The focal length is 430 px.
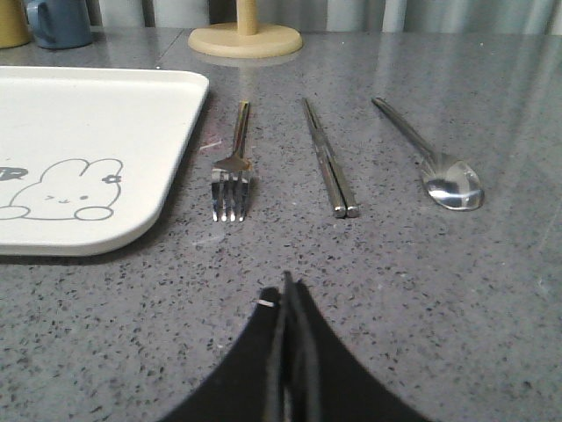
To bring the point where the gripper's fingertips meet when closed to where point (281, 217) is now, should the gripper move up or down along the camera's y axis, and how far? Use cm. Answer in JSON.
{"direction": "up", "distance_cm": 2.2}

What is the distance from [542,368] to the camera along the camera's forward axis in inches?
6.54

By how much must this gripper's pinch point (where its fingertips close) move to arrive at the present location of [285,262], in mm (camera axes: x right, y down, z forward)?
(1, -2, 97)

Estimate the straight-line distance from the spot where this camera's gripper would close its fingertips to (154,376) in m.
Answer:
0.073

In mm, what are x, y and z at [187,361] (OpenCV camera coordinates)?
(-35, 61, 166)

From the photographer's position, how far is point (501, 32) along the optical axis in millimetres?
672

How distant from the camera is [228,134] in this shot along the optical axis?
337 mm

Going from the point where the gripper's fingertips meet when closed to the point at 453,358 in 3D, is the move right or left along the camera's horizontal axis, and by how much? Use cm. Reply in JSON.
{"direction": "right", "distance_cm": 6.5}

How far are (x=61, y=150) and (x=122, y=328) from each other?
0.579 feet

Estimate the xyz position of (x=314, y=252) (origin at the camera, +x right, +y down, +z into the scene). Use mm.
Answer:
(19, 26, 221)

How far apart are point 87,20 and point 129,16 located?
0.337ft

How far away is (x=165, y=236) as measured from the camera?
23.0cm

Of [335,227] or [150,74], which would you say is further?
[150,74]

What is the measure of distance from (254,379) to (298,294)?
0.036m

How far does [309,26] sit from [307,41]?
84 mm

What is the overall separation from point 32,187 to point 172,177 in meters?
0.085

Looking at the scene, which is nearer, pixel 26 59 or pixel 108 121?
pixel 108 121

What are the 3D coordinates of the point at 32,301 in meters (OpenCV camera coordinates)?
(-0.107, 0.044, 0.190)

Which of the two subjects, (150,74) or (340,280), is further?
(150,74)

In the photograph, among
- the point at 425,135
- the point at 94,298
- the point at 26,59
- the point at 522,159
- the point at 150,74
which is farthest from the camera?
the point at 26,59

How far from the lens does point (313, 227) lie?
0.782ft

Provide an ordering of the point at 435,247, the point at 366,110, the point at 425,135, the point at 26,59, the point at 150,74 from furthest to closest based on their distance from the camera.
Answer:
1. the point at 26,59
2. the point at 150,74
3. the point at 366,110
4. the point at 425,135
5. the point at 435,247

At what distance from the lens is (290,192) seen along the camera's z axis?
268 mm

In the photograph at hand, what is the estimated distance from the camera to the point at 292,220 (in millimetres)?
244

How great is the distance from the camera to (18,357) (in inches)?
6.54

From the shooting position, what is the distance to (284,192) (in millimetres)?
268

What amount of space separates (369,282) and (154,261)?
0.104 m
